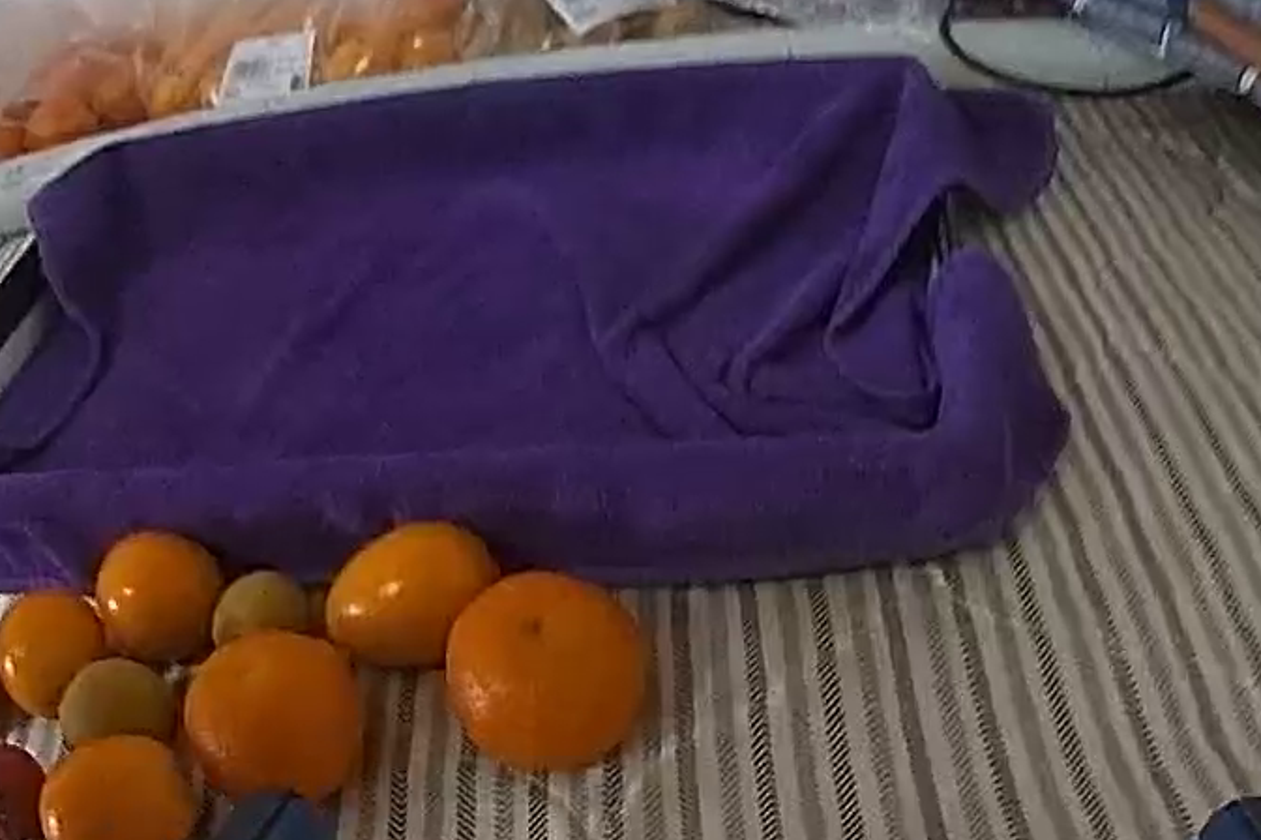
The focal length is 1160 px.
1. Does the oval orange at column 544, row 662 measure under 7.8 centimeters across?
yep
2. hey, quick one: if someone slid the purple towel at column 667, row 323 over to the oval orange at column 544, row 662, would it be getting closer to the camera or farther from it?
closer
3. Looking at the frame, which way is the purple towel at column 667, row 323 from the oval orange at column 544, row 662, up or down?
up
